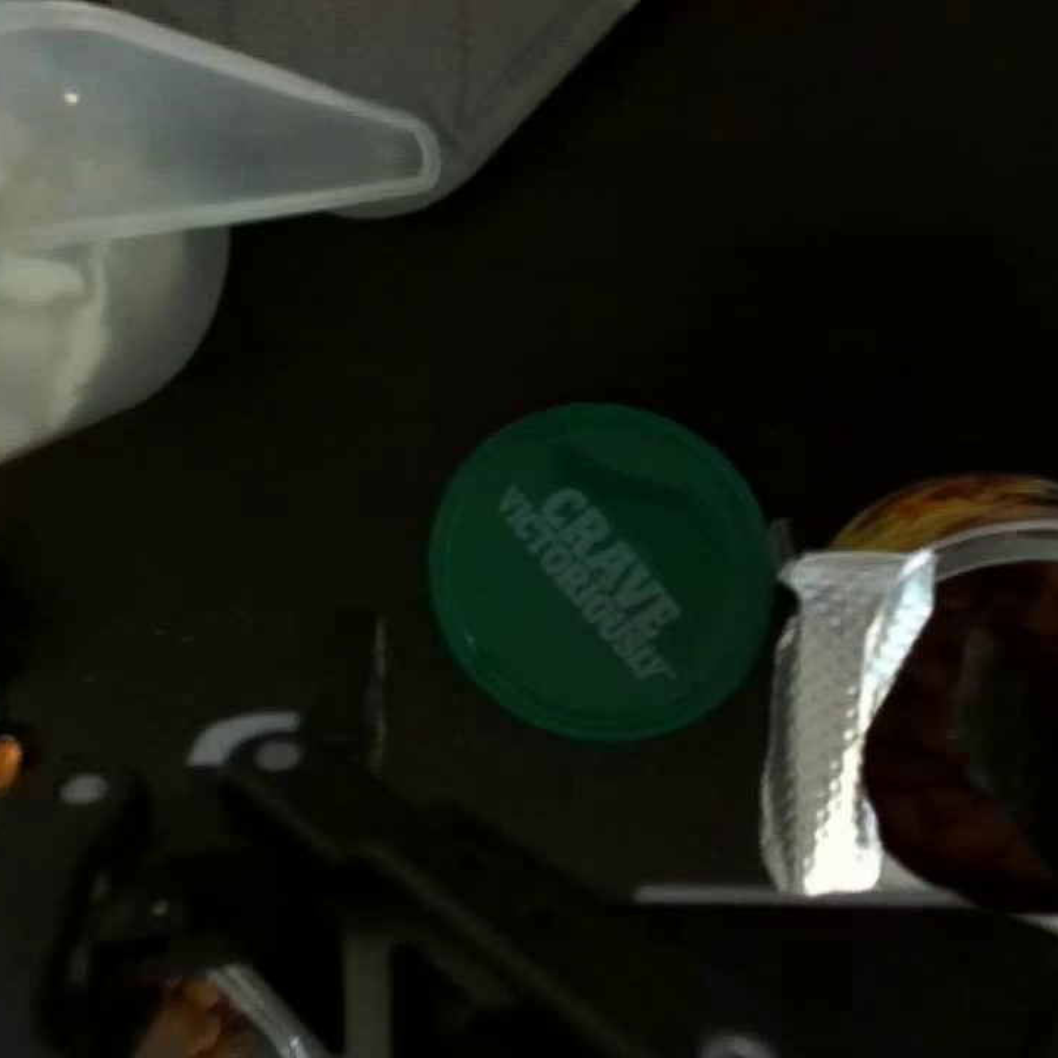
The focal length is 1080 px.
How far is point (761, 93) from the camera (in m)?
0.245
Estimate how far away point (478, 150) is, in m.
0.255
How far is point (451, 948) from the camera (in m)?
0.083
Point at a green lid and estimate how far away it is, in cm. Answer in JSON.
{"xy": [600, 573], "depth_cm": 27.2}
